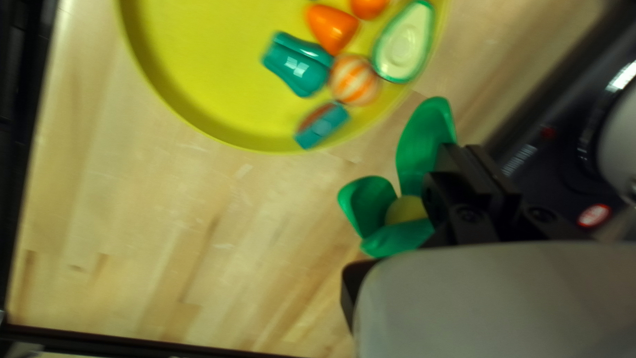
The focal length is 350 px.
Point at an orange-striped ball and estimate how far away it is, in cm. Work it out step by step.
Location: (354, 80)
Endpoints: (330, 75), (380, 84)
Span in pixels = √((380 - 330)² + (84 - 75)²) = 51 px
Physical span ≈ 4.4 cm
Distance = focal length × physical span / span in pixels = 350 × 4.4 / 51 = 30.2 cm
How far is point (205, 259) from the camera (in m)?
0.432
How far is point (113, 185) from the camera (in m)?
0.354
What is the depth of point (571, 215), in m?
0.392
